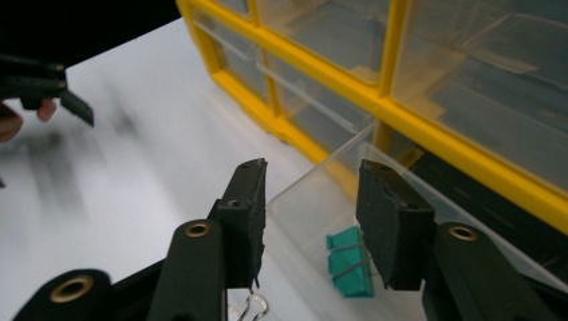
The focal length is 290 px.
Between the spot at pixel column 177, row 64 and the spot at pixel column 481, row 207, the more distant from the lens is the spot at pixel column 177, row 64.
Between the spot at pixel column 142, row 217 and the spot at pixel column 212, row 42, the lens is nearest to the spot at pixel column 142, row 217.
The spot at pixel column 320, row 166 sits 6.1 inches from the camera.
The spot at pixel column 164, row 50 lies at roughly 18.2 inches from the camera.
